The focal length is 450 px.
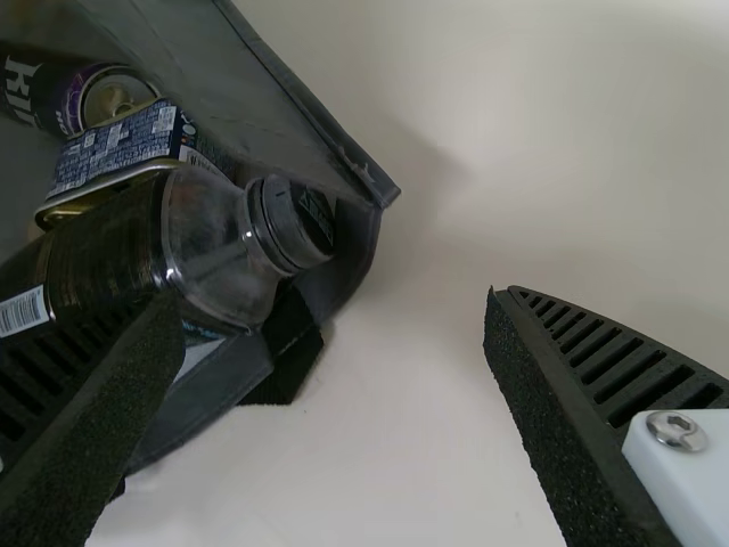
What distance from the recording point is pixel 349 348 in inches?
7.56

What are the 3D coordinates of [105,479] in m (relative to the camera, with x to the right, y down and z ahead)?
(-0.046, 0.036, 0.078)

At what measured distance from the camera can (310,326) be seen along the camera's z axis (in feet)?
0.65

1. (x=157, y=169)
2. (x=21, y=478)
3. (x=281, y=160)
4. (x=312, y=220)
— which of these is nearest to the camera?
(x=21, y=478)

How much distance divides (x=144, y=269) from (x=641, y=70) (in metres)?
0.21

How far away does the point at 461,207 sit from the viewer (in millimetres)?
193

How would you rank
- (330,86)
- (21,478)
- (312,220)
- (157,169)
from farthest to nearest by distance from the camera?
(330,86)
(157,169)
(312,220)
(21,478)

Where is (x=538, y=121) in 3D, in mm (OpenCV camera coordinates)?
(75, -65, 192)

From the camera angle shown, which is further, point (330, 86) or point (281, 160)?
point (330, 86)

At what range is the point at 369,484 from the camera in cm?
17.1

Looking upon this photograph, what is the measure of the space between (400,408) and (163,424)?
0.12m

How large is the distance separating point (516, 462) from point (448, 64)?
181 millimetres

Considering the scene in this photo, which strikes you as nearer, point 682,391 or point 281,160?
point 682,391

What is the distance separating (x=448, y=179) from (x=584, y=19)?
9.5cm

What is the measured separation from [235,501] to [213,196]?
0.13m

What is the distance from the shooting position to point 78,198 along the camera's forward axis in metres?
0.21

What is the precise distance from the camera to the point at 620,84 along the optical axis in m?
0.18

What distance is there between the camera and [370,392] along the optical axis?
18.2 cm

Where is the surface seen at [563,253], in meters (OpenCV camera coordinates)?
(0.076, -0.007, 0.171)

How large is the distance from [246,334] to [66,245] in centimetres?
8.2

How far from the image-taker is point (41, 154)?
0.31 metres

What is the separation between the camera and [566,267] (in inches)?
6.66
